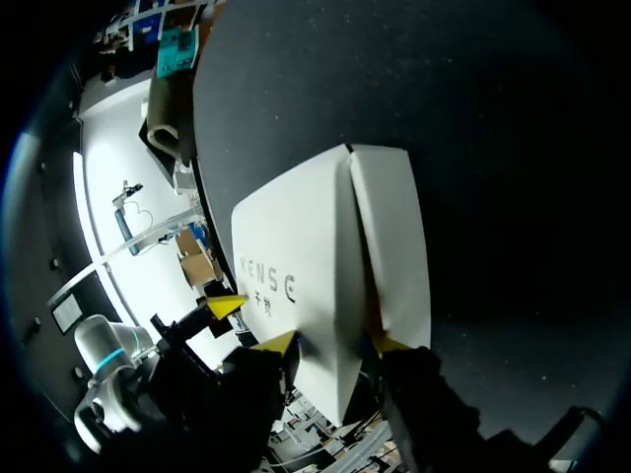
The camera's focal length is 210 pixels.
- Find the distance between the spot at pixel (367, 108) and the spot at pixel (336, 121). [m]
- Around 0.026 metres, point to point.
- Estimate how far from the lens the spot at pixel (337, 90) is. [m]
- Estimated at 0.100 metres.
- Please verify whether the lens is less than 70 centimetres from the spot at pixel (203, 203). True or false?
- false
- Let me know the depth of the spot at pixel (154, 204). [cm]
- 206.3 centimetres, roughly.
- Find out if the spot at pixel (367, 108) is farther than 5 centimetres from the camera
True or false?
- true
